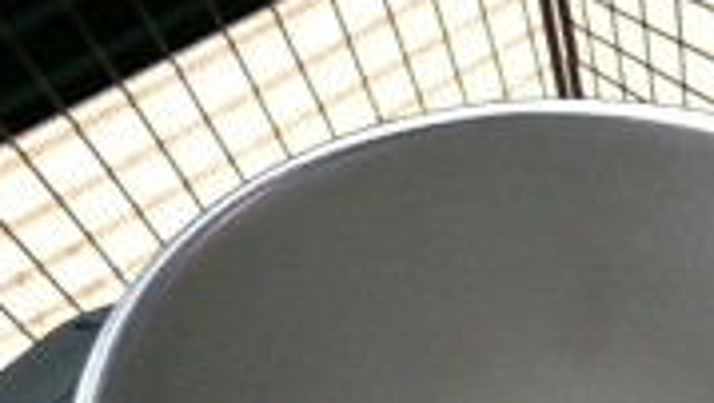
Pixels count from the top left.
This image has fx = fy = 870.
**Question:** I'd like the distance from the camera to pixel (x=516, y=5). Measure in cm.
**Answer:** 43.6 centimetres or so.

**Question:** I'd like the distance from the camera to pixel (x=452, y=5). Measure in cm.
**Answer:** About 45.3 centimetres.

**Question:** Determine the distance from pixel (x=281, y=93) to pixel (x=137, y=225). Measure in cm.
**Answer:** Somewhere around 9.7 centimetres.

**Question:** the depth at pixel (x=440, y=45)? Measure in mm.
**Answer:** That's 434 millimetres.

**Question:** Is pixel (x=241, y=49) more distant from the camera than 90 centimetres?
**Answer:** No

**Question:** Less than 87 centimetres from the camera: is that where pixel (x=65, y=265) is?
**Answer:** Yes

